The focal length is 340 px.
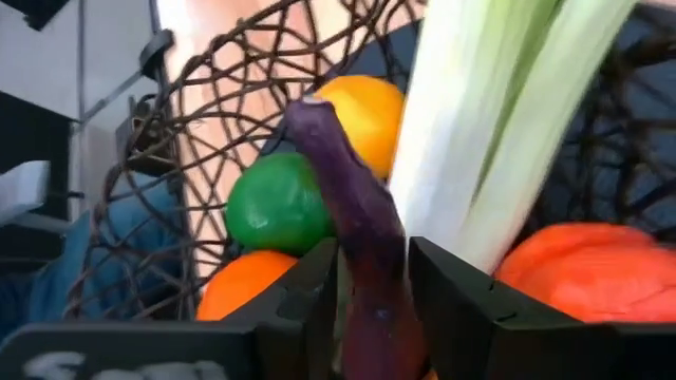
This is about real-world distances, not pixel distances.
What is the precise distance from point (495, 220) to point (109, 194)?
0.688 feet

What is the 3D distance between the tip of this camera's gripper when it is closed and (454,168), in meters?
0.041

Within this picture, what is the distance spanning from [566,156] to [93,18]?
2997 millimetres

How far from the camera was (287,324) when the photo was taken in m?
0.055

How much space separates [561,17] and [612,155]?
0.079 metres

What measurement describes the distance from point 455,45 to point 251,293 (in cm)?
13.6

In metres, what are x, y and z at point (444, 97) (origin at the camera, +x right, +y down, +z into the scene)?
(0.034, -0.031, 0.111)

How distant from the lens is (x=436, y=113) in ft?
0.376

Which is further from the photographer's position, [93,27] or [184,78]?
[93,27]

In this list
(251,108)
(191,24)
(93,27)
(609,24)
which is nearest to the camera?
(609,24)

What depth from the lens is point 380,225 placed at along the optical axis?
9.9cm

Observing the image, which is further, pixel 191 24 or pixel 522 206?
pixel 191 24

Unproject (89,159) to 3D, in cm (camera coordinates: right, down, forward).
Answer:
(-137.3, -18.0, 185.9)

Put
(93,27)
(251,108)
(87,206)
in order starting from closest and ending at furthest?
(251,108)
(87,206)
(93,27)

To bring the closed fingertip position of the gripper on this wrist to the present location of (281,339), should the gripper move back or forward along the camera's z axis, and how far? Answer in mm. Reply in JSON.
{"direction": "back", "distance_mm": 65}

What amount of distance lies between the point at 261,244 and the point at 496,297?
0.153 meters

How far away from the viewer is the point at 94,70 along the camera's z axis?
6.953 ft

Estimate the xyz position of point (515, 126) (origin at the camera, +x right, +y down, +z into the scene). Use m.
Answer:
(0.058, -0.022, 0.111)

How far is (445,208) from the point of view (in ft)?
0.414

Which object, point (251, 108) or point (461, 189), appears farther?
point (251, 108)

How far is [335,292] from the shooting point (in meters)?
0.092

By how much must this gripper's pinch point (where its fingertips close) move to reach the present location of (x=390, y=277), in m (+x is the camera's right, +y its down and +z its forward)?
(0.006, 0.008, -0.002)

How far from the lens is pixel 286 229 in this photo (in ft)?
0.624

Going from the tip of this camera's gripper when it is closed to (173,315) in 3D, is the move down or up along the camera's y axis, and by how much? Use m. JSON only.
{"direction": "down", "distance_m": 0.067}

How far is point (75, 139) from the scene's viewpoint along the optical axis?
6.361 feet

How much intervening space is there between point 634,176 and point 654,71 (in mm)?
85

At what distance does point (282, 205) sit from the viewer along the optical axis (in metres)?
0.189
